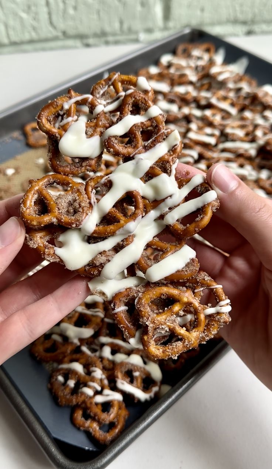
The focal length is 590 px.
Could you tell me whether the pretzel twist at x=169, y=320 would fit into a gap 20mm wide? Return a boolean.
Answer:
False
